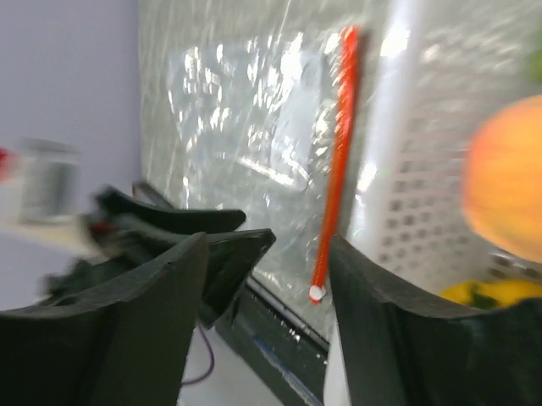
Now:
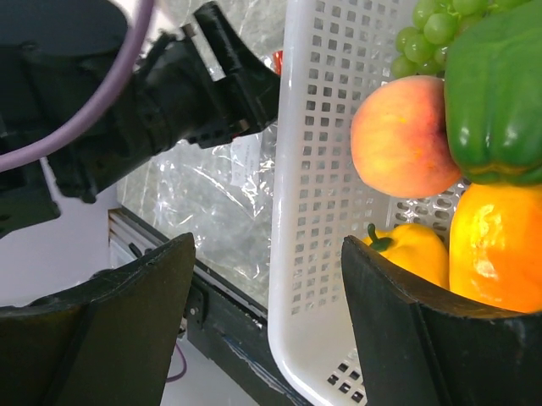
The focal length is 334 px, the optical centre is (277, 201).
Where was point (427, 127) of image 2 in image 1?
out of view
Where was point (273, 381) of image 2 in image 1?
[309, 396]
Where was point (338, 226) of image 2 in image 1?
[423, 273]
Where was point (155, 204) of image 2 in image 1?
[181, 187]
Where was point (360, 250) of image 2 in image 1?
on the gripper
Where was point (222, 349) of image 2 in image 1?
[252, 351]
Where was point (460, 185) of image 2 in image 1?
out of view
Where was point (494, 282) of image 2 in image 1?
out of view
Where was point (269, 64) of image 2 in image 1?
[330, 40]
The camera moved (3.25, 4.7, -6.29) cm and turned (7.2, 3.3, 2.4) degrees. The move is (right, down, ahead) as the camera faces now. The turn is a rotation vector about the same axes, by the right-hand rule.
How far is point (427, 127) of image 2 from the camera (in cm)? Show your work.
Same point in image 1: out of view, so can't triangulate
Depth by eye ≈ 19.1 cm
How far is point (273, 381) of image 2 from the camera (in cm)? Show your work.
Same point in image 1: (309, 396)
Lens distortion: small
Corrected for the turn = (309, 396) rotated by (-7.2, -3.3, -2.4) degrees = (301, 455)
Parallax in y = 455 - 381 = 74 px
Pixels from centre = 455 - 201 = 254 px
Depth = (focal length × move down - pixels from centre × move ahead) / parallax = (334 × 4.7 - 254 × (-6.29)) / 74 = (1569.8 - (-1597.66)) / 74 = 3167.46 / 74 = 42.8 cm
